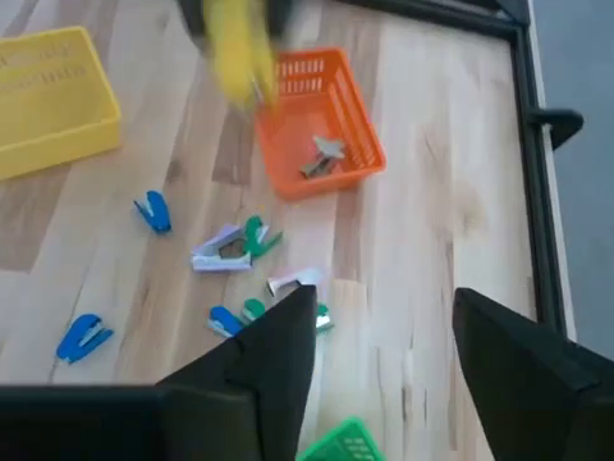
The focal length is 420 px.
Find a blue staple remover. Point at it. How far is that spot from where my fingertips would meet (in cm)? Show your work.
Where the fingertips would meet: at (387, 302), depth: about 10.9 cm
Blue staple remover: at (86, 334), depth: about 33.8 cm
Ahead = object depth - fingertip depth = 33.8 - 10.9 = 22.9 cm
Right of the fingertips: about -22.4 cm
Down from the fingertips: about 6.6 cm
Straight-line distance = sqrt(ahead^2 + right^2 + down^2) = sqrt(22.9^2 + (-22.4)^2 + 6.6^2) = 32.7 cm
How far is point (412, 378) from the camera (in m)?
0.39
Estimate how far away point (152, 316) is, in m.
0.37
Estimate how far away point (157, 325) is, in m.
0.36
